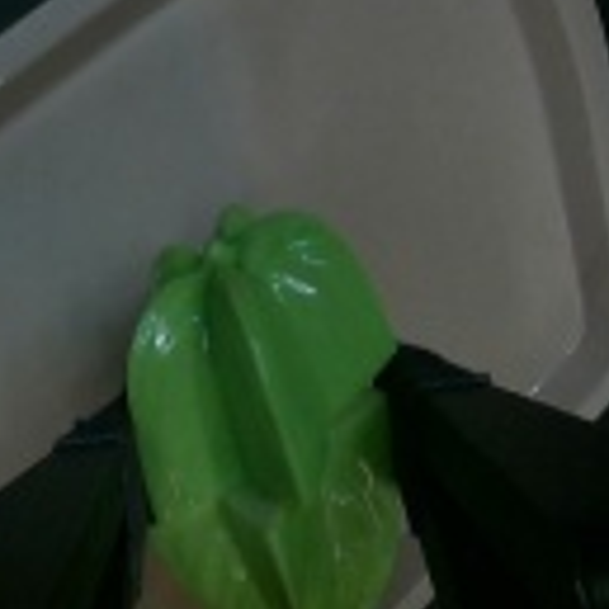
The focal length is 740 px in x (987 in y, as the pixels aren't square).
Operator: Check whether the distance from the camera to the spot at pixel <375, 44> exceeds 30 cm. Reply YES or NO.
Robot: NO
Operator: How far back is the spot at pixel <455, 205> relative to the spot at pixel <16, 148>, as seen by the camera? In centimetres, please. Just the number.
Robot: 4
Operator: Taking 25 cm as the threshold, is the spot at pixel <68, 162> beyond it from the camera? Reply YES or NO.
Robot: NO
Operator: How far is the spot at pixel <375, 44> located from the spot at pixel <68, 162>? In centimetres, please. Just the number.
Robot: 8
